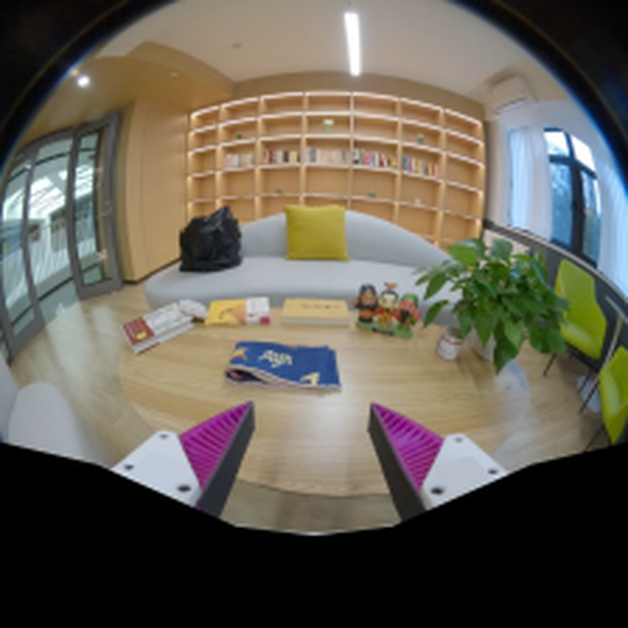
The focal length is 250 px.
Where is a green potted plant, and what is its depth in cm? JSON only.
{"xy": [508, 298], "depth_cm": 41.1}
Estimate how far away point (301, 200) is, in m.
2.766
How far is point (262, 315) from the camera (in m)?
0.731
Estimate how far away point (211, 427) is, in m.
0.112
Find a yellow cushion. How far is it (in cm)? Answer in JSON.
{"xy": [309, 231], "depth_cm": 151.5}
